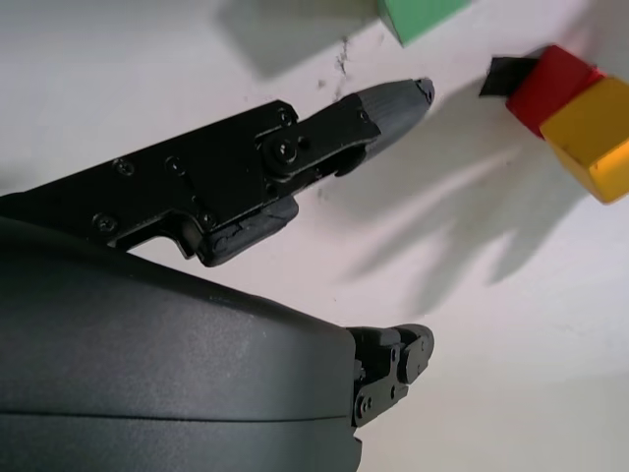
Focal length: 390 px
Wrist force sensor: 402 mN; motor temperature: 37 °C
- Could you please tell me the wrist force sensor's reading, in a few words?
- It reads 402 mN.
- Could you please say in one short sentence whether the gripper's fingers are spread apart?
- Yes, the gripper's fingers are spread apart.
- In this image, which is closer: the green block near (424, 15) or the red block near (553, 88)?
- the green block
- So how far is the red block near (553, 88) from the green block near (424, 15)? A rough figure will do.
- about 117 millimetres
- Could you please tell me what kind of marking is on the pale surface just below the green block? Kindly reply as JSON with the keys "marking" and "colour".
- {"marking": "small smudges or scuffs", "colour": "dark"}
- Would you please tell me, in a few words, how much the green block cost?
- Sorry, the photo can't show that.
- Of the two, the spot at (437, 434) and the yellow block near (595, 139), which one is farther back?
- the spot at (437, 434)
